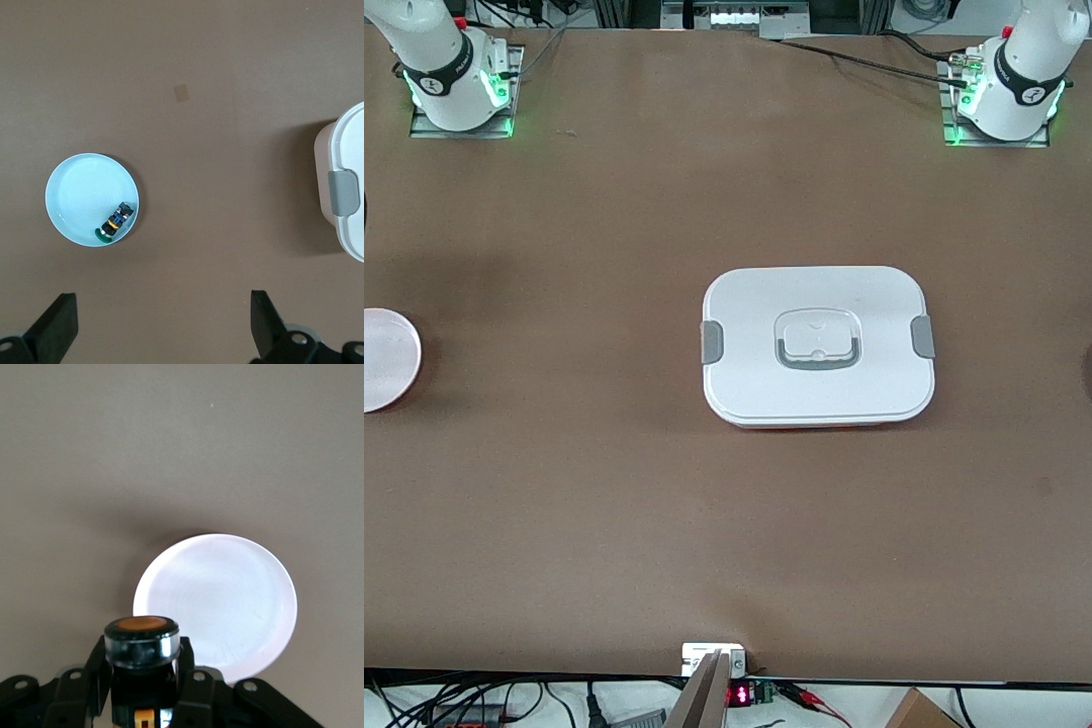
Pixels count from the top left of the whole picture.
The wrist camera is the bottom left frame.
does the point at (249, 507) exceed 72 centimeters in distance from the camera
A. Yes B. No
B. No
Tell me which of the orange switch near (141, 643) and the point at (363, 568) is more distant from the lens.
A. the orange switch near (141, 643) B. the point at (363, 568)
B. the point at (363, 568)
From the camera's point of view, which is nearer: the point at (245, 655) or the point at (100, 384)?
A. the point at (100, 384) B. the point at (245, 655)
A. the point at (100, 384)
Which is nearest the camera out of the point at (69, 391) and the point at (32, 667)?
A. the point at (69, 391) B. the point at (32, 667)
A. the point at (69, 391)
